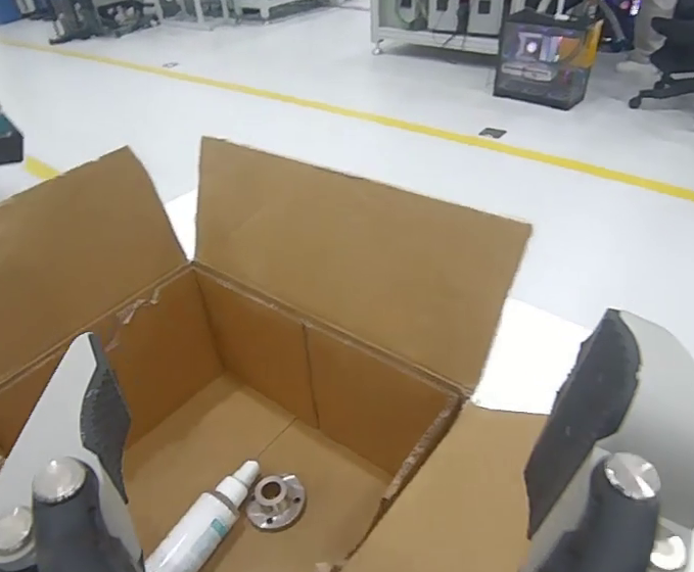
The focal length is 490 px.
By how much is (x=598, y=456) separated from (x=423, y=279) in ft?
0.851

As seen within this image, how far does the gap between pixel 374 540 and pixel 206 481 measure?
0.261m

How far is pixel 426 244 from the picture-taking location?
1.092ft

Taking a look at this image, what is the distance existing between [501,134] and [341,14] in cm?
291.6

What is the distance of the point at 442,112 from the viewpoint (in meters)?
2.696

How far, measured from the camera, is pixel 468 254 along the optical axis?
1.037 feet

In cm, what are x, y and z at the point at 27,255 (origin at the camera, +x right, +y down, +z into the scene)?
(-25.0, -2.2, 37.6)

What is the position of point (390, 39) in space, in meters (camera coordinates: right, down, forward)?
(0.282, -1.708, 3.514)

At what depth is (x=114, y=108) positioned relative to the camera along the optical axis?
125.43 inches

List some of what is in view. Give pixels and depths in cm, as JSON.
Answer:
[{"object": "small white dropper bottle", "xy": [191, 533], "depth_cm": 38.7}, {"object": "metal flange", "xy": [274, 501], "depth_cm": 41.8}]

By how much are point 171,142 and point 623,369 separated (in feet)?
9.519

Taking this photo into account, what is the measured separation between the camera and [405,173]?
2210mm

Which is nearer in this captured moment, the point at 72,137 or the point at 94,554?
the point at 94,554

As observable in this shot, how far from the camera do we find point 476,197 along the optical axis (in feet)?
6.559

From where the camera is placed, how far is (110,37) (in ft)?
15.737

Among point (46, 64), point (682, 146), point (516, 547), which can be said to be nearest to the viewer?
point (516, 547)

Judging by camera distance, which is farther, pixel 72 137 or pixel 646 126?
pixel 72 137

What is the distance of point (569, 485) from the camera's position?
82mm
